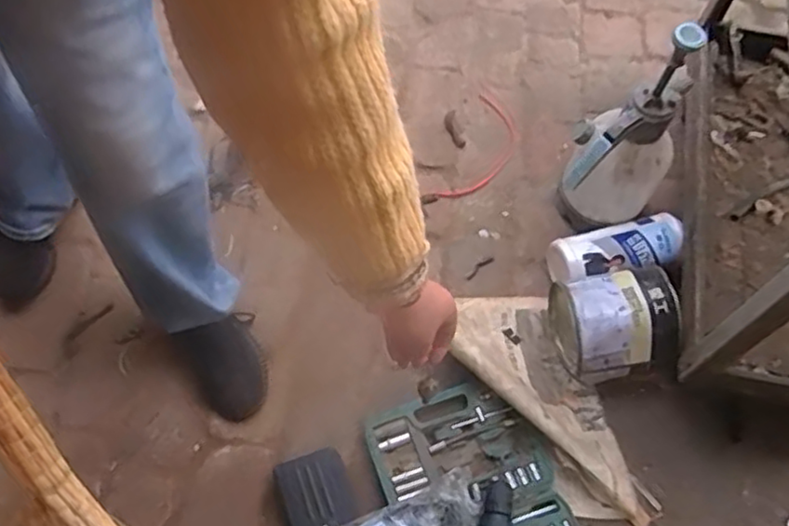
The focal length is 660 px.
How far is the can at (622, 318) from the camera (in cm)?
103.1
